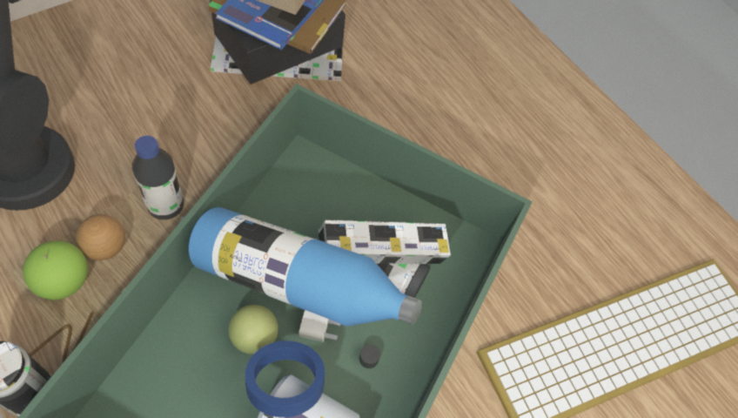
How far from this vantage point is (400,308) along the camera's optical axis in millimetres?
763

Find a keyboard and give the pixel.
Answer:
(614,345)

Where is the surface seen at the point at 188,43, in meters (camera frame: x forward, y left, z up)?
(1.195, 0.328, 0.301)

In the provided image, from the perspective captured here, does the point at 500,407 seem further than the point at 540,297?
No

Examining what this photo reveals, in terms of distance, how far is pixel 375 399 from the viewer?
0.902m

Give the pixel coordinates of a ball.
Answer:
(252,328)

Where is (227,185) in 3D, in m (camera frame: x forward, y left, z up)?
(0.942, 0.202, 0.034)

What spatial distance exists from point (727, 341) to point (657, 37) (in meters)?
1.994

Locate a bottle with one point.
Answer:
(298, 269)

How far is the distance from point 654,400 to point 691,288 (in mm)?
192

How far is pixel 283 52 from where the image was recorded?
1130mm

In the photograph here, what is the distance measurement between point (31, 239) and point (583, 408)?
2.724ft

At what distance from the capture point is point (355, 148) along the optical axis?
1058 millimetres

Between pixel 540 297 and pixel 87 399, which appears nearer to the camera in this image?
pixel 87 399

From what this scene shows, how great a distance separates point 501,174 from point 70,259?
0.681m

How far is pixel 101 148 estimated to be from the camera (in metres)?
1.064

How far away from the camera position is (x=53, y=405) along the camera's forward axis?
780 mm

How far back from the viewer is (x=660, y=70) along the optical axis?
256.0 cm

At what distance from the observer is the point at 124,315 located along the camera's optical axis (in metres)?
0.838
